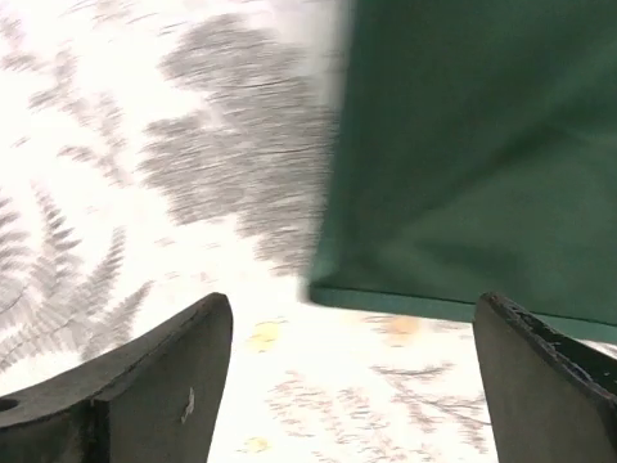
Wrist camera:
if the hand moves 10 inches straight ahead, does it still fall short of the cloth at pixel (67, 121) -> no
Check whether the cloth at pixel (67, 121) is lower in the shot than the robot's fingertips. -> no
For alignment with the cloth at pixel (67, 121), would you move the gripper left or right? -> left
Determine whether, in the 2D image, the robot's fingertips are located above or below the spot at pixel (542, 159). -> below
